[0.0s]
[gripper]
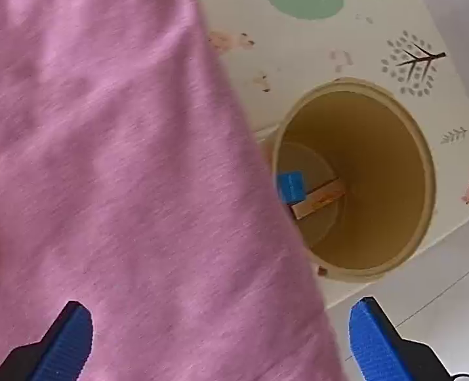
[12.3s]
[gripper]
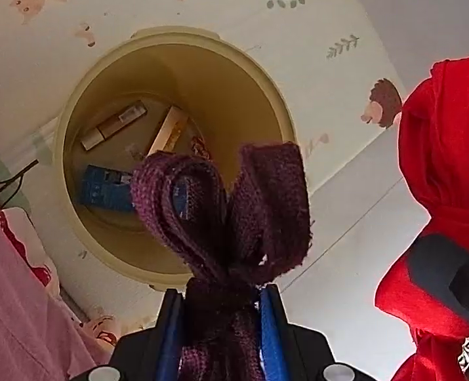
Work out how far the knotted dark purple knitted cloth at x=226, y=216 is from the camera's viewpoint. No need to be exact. 110mm
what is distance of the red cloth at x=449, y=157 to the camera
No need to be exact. 117mm
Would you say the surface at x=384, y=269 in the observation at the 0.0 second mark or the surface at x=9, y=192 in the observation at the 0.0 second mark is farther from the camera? the surface at x=384, y=269 in the observation at the 0.0 second mark
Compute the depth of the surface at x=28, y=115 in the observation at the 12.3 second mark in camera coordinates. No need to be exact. 588mm
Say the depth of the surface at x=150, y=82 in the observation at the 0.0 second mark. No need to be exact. 225mm
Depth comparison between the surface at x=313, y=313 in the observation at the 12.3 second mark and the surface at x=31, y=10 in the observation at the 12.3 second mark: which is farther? the surface at x=313, y=313 in the observation at the 12.3 second mark
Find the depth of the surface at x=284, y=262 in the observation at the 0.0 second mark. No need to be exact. 239mm
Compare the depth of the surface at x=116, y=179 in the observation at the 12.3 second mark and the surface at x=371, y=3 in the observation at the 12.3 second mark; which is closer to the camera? the surface at x=116, y=179 in the observation at the 12.3 second mark
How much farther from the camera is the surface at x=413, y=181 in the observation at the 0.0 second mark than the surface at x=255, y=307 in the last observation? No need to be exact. 504mm
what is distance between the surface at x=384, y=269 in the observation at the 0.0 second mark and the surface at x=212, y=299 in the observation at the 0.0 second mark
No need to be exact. 394mm
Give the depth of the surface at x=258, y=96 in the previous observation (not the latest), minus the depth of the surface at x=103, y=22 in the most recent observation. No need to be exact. 178mm
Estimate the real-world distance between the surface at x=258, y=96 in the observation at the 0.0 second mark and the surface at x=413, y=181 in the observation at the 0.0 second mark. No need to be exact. 360mm
